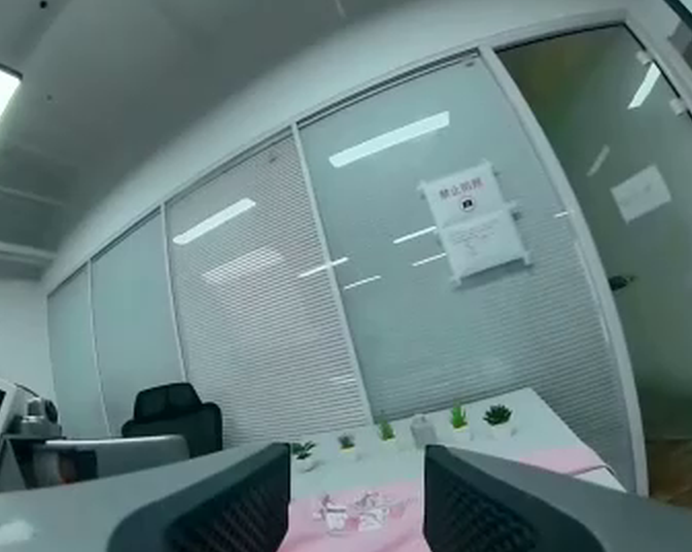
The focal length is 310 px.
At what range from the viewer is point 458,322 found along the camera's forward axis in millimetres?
1255

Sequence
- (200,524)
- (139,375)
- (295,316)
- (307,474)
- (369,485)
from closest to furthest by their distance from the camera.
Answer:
(200,524) → (369,485) → (307,474) → (295,316) → (139,375)

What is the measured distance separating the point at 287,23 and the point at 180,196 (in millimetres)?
1408

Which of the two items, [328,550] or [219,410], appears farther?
[219,410]

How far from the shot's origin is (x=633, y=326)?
1.297 metres

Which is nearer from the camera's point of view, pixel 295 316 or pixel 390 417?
pixel 390 417

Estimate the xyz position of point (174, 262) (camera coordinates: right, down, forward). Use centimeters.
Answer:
(-112.0, -9.7, 189.2)

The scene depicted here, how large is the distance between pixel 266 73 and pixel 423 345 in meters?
1.942

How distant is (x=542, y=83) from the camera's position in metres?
1.333

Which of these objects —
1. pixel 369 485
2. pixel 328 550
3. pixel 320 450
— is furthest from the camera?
pixel 320 450

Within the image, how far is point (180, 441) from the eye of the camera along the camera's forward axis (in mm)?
184

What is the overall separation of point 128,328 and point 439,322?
2.124 metres

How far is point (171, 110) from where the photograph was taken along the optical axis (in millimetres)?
2161

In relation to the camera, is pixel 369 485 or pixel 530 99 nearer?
pixel 369 485

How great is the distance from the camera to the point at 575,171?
124.9 centimetres

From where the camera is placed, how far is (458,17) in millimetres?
1456

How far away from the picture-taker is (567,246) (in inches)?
44.64

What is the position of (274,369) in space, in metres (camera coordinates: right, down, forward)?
(-0.363, 0.472, 1.513)

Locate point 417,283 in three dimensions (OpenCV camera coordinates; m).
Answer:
(0.311, 0.030, 1.340)

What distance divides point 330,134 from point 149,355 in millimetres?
1818

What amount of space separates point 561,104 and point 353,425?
1904mm

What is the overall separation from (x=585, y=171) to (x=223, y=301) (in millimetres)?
1997

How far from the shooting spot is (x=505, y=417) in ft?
2.237
